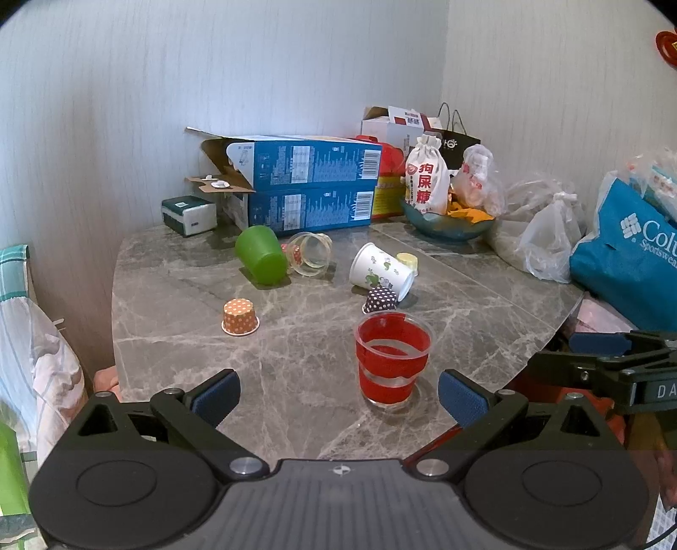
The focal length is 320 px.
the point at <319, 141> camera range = 0.579 m
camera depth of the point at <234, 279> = 0.484 m
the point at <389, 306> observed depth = 0.416 m
